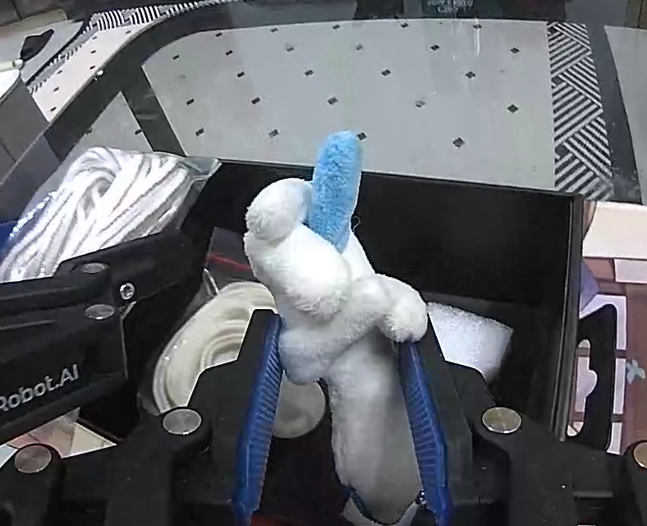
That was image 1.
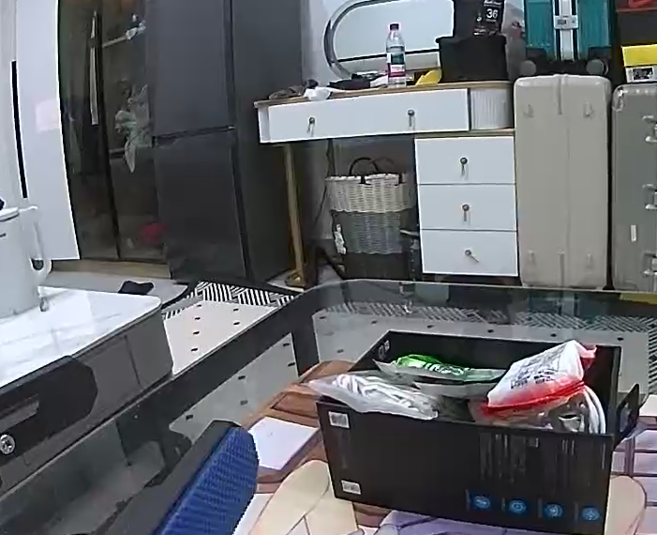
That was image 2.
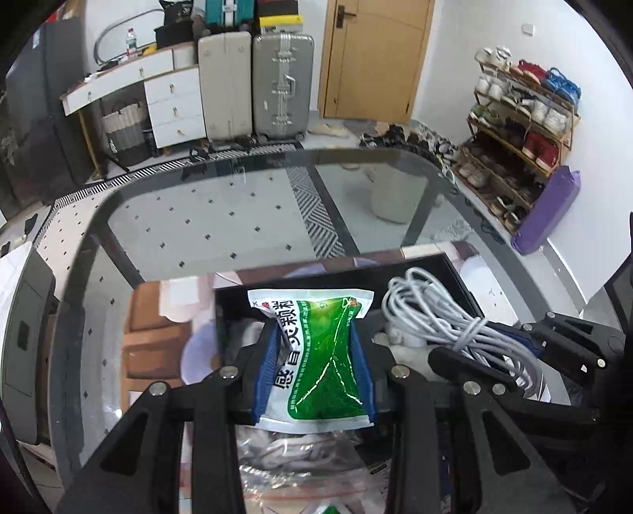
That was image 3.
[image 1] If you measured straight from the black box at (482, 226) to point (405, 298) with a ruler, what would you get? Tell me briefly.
About 7.9 centimeters apart.
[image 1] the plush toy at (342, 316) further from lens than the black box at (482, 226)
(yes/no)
No
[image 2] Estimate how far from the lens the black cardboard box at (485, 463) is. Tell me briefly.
Around 30.1 centimeters.
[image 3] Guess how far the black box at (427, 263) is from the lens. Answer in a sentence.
That's 17.6 centimeters.
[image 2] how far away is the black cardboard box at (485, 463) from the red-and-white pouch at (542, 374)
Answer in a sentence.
My estimate is 6.0 centimeters.
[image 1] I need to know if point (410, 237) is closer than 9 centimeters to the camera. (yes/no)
No
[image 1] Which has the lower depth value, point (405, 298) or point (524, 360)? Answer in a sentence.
It looks like point (405, 298) is nearer.
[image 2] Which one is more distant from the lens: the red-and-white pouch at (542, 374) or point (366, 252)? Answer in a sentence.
Point (366, 252) sits farther back.
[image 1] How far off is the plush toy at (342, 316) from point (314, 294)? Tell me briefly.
Best guess: 0.9 centimeters.
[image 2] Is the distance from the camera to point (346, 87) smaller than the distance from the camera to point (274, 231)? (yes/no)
Yes
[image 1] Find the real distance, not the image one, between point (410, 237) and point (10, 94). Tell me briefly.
Straight line: 87.8 centimeters.
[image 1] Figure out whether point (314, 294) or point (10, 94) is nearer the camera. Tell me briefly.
Should be point (314, 294).
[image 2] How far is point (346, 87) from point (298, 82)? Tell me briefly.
Just about 52.6 centimeters.
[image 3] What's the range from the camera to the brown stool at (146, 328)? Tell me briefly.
18.5 centimeters from the camera.
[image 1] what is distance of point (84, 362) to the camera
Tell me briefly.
About 10.1 centimeters.
